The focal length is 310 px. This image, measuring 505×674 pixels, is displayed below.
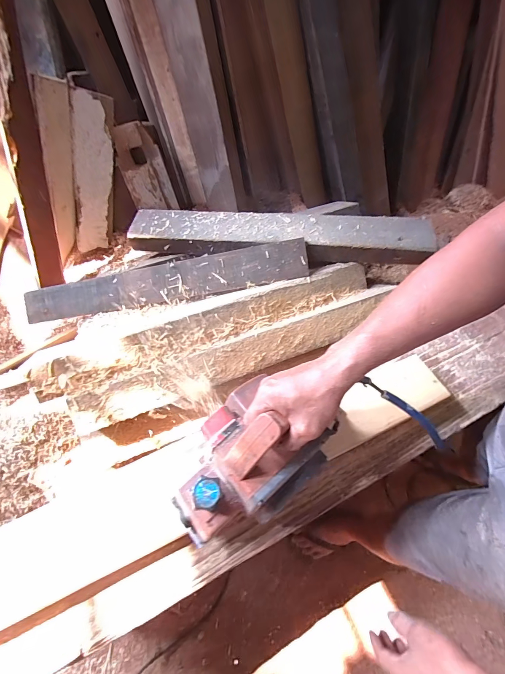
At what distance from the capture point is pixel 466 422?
0.55 meters

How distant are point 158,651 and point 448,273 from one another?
1147mm

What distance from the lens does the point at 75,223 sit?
3.208ft

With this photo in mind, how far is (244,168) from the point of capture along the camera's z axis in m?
1.11

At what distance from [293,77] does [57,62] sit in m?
0.65

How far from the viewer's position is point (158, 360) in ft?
2.10

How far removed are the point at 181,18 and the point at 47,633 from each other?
1194 mm

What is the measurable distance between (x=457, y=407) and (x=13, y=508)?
1.09 meters

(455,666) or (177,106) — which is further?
(177,106)

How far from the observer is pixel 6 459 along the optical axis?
0.80 meters

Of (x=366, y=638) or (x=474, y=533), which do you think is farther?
(x=366, y=638)

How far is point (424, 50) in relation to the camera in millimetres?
1082

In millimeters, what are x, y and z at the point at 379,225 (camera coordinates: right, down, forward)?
(306, -269, 756)

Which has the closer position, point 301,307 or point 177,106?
point 301,307

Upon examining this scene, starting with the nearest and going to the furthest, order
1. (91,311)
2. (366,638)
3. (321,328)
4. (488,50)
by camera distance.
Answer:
(321,328) < (91,311) < (366,638) < (488,50)

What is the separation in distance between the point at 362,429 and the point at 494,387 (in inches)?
11.67

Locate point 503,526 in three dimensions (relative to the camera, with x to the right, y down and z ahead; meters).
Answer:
(0.368, 0.276, 0.460)

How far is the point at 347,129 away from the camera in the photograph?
1.09 metres

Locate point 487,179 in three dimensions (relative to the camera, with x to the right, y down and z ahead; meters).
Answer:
(0.954, -0.636, 1.275)

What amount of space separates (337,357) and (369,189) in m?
1.13

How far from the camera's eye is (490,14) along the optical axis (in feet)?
3.42

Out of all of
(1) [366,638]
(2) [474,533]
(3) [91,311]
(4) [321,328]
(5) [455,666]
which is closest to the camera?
(5) [455,666]

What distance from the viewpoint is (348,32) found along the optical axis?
941mm
